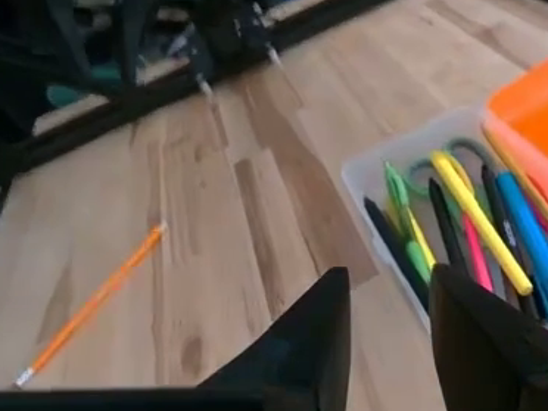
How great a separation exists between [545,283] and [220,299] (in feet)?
0.809

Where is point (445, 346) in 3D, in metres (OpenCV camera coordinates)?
(0.032, 0.026, 0.084)

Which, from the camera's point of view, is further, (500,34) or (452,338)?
(500,34)

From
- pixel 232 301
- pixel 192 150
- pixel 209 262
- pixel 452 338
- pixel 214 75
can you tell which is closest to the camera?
pixel 452 338

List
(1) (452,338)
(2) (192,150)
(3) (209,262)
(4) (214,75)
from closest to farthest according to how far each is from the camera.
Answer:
(1) (452,338) < (3) (209,262) < (2) (192,150) < (4) (214,75)

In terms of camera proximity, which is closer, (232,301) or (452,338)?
(452,338)

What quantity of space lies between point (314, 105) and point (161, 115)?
250 mm

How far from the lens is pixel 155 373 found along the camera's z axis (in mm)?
374

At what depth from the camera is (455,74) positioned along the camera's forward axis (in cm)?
48.8

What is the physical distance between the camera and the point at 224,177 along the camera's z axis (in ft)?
1.722

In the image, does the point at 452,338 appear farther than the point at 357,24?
No

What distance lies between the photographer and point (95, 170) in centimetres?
66.0

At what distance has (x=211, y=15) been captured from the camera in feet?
2.229

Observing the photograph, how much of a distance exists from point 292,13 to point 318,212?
454 mm

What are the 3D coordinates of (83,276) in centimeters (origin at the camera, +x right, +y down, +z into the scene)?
(-18.6, 7.0, 50.0)

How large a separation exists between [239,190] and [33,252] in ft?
0.830

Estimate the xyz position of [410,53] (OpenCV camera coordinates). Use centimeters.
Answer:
(16.4, -18.3, 55.6)

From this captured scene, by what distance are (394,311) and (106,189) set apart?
0.416 m

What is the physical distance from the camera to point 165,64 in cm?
81.7

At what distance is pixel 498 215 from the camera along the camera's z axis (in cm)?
31.5

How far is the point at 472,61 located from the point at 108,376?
46.1cm

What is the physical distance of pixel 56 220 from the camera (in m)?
0.603

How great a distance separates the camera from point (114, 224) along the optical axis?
1.792 feet
